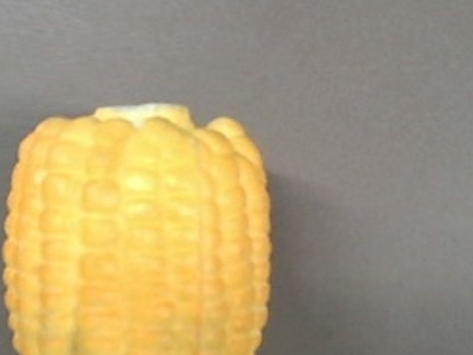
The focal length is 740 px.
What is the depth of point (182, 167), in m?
0.13
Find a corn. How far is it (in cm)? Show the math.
Position in the image: (138, 206)
Endpoints: (18, 351), (255, 351)
Apparent size = 255 - 18 = 237 px
True size ≈ 4.2 cm
Distance = focal length · true size / apparent size = 740 · 4.2 / 237 = 13.1 cm
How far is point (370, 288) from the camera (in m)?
0.19
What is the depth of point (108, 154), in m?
0.13
